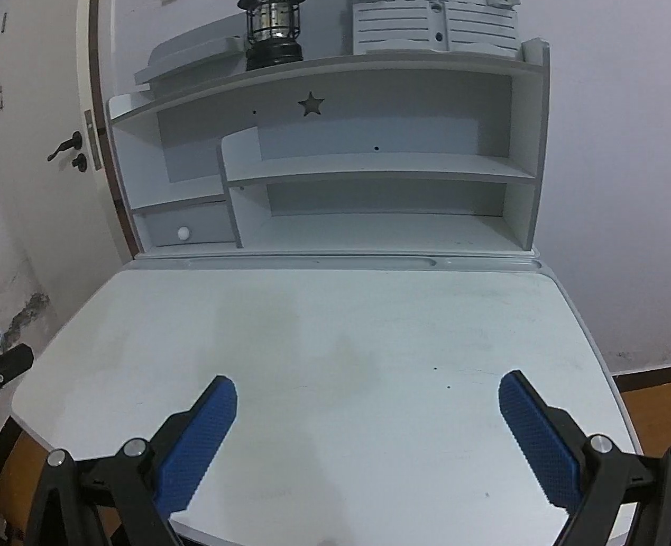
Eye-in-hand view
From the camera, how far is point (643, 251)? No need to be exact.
55cm
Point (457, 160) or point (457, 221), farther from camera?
point (457, 221)
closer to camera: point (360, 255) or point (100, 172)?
point (360, 255)
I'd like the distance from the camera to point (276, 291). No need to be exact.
44cm
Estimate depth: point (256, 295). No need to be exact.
44cm
